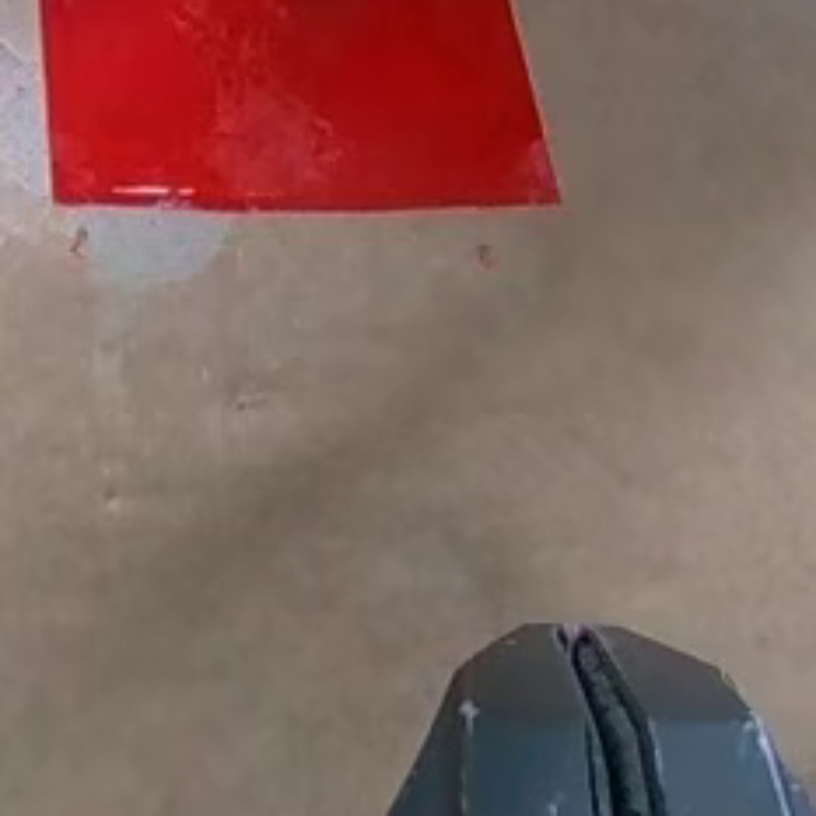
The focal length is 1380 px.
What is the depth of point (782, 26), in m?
0.123
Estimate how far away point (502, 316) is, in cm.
10.6
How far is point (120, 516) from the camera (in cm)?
9.5
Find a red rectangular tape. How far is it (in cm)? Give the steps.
Pixel: (218, 75)
Edges: (47, 75), (527, 75)
Size in the image = 527 - 47 = 480 px
Physical size ≈ 4.0 cm
Distance = focal length × physical size / size in the image = 1380 × 4.0 / 480 = 11.5 cm
